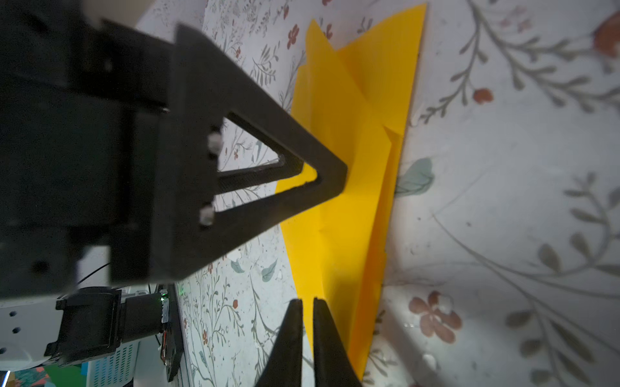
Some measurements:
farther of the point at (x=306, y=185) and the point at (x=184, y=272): the point at (x=306, y=185)
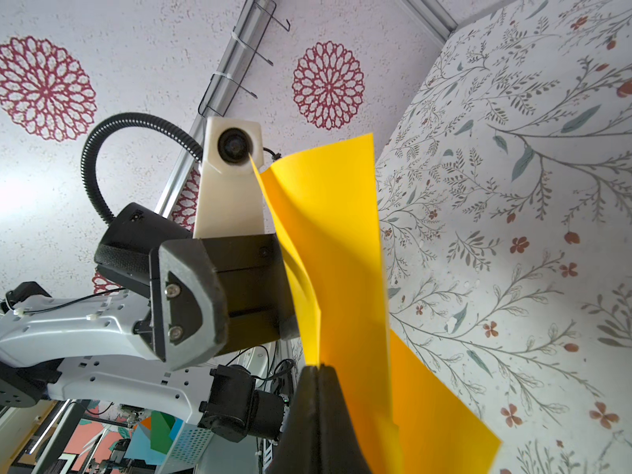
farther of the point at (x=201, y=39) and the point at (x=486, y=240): the point at (x=201, y=39)
